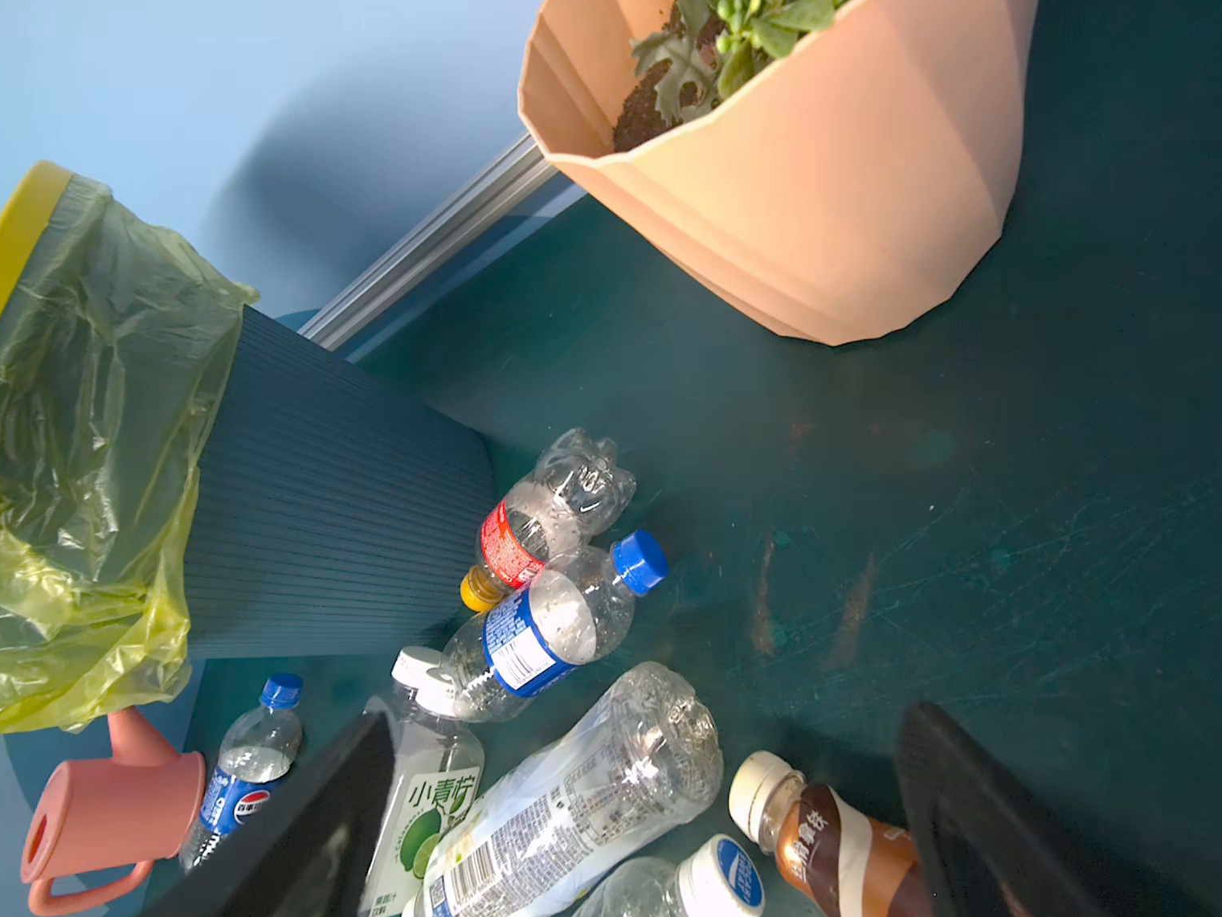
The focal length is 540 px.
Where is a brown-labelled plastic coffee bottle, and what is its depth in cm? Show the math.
Position in the image: (843, 857)
Edge pixels: (802, 891), (875, 821)
Size in the image = √((875 - 802)² + (891 - 821)²) = 101 px
True size ≈ 3.8 cm
Depth = focal length · true size / size in the image = 540 · 3.8 / 101 = 20.3 cm
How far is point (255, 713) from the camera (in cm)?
49.7
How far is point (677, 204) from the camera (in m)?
0.191
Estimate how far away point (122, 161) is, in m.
0.467
